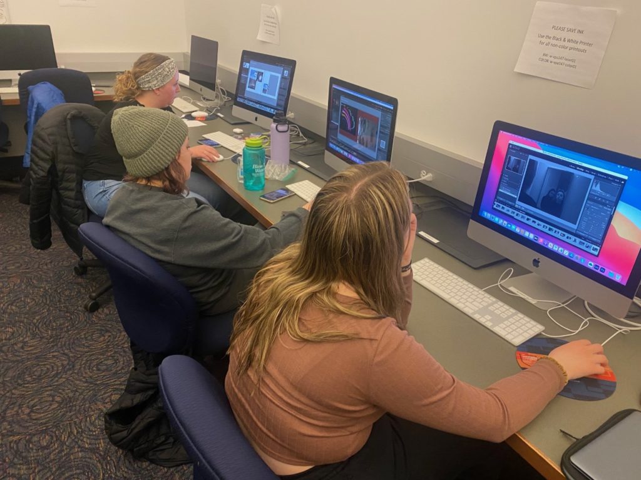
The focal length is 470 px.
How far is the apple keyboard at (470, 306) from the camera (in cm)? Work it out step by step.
Edges: (411, 265), (532, 337)
True span ≈ 37.8 cm
Span in the image = √((532 - 411)² + (337 - 265)²) = 141 px
Depth = focal length × true span / span in the image = 470 × 37.8 / 141 = 126.0 cm
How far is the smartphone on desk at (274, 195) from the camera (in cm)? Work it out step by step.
Edges: (262, 200), (291, 190)
True span ≈ 11.9 cm
Span in the image = √((291 - 262)² + (200 - 190)²) = 31 px
Depth = focal length × true span / span in the image = 470 × 11.9 / 31 = 180.4 cm
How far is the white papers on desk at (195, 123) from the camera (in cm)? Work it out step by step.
Edges: (183, 121), (206, 124)
True span ≈ 13.5 cm
Span in the image = √((206 - 183)² + (124 - 121)²) = 23 px
Depth = focal length × true span / span in the image = 470 × 13.5 / 23 = 275.9 cm
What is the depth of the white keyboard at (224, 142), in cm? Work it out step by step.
Edges: (202, 135), (242, 151)
True span ≈ 22.5 cm
Span in the image = √((242 - 202)² + (151 - 135)²) = 43 px
Depth = focal length × true span / span in the image = 470 × 22.5 / 43 = 245.9 cm
